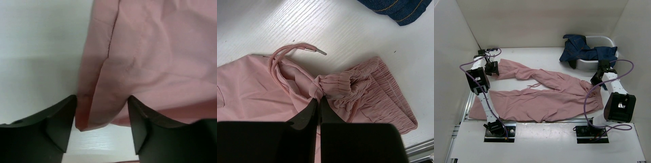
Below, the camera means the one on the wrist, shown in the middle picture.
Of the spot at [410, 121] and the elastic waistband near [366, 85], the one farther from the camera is the spot at [410, 121].
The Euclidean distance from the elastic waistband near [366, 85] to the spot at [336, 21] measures 0.098 m.
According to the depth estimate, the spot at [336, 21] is 0.187 m from the camera.
